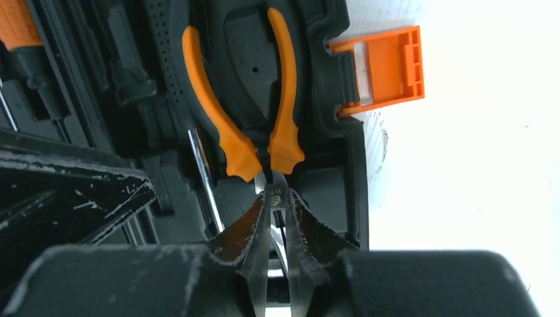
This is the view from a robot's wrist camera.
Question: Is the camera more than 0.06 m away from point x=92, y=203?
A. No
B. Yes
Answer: B.

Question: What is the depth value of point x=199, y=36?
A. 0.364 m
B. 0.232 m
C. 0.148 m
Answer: C.

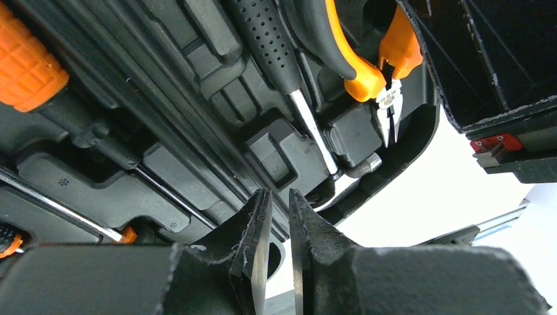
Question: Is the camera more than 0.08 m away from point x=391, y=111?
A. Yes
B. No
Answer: A.

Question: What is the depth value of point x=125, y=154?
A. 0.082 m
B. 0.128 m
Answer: B.

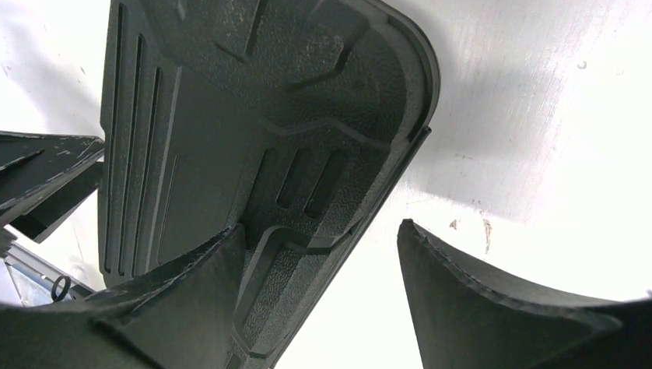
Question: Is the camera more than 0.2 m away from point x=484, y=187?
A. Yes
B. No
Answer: B.

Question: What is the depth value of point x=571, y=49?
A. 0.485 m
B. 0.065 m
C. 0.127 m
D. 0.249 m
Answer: C.

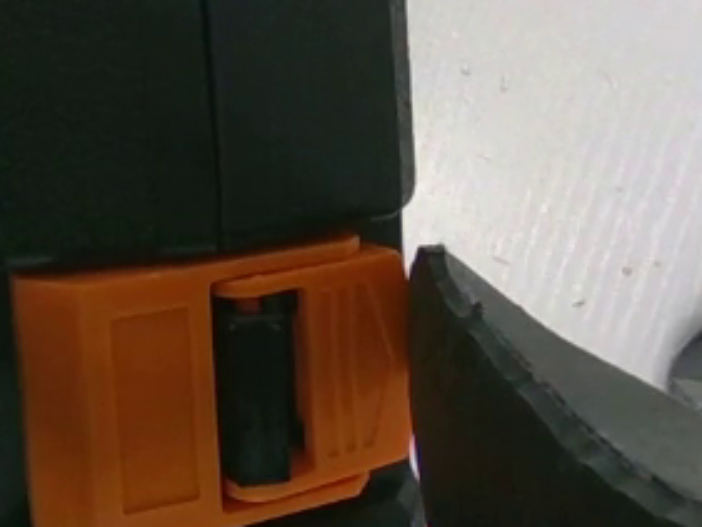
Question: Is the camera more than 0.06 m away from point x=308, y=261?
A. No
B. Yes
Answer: B.

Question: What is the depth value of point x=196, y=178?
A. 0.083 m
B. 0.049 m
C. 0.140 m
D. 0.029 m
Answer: C.

